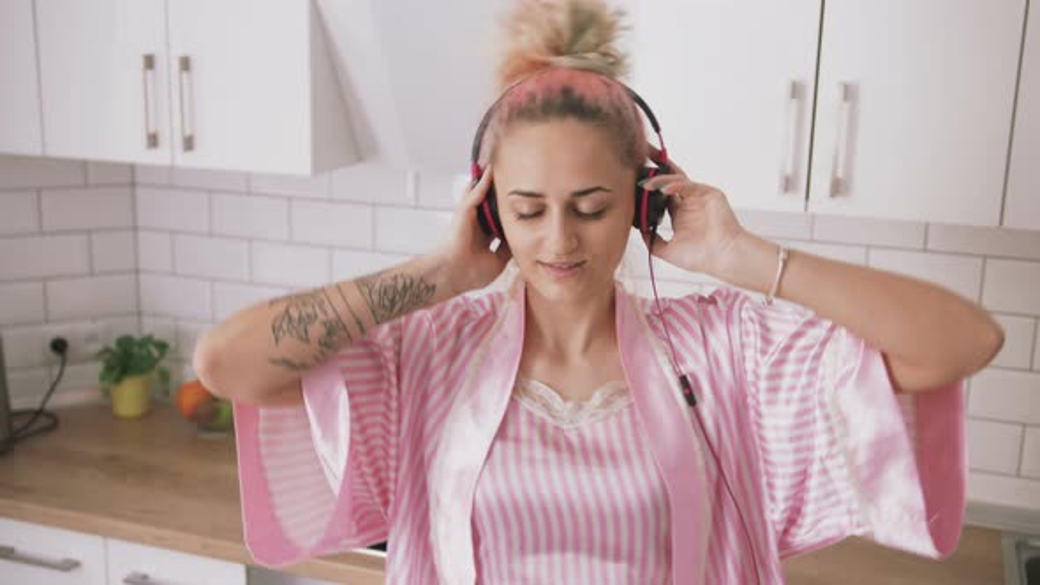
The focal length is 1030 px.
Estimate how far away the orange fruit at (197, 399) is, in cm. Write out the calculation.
Edges: (178, 386), (204, 412)
Real size ≈ 7.9 cm
Size in pixels = √((204 − 178)² + (412 − 386)²) = 37 px
Distance from the camera = focal length × real size / size in pixels = 1030 × 7.9 / 37 = 219.9 cm
